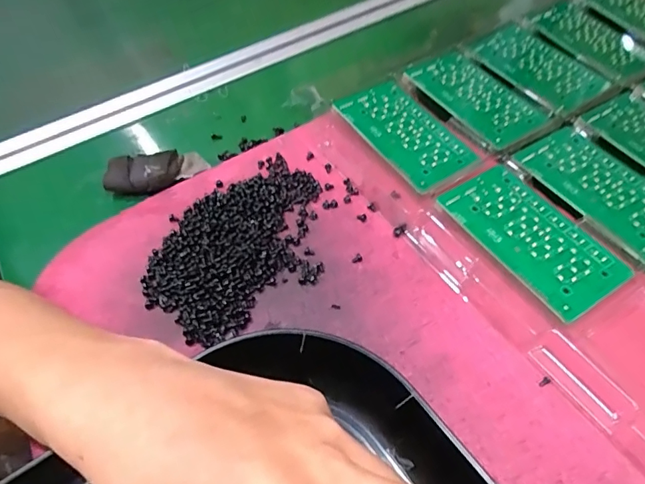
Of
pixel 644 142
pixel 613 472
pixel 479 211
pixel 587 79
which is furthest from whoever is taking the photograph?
pixel 587 79

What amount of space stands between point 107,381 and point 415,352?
0.15 m

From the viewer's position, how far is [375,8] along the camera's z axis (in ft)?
1.61

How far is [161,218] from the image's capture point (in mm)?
322

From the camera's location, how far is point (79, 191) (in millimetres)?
365

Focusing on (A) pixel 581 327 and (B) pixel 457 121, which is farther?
(B) pixel 457 121

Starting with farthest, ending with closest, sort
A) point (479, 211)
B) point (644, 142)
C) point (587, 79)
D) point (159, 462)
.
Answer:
1. point (587, 79)
2. point (644, 142)
3. point (479, 211)
4. point (159, 462)

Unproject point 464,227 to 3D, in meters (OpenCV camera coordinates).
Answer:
(0.088, -0.009, 0.295)

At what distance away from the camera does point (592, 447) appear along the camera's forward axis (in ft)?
0.74

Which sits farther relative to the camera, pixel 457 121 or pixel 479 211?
pixel 457 121

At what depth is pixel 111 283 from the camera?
297 millimetres

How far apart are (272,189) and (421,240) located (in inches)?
4.17

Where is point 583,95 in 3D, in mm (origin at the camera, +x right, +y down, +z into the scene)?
(201, -113, 368)

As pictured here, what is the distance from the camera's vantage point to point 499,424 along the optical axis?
0.23 m

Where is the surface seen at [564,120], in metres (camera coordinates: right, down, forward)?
(0.178, -0.089, 0.351)

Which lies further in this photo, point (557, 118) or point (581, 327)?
point (557, 118)

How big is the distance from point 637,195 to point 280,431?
275mm

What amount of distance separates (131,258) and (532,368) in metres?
0.25

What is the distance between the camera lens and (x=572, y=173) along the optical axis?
0.32 metres

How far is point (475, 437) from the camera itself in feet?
0.76

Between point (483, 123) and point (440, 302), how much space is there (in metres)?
0.15

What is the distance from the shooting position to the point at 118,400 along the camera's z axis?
0.17m

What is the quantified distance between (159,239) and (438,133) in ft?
0.69
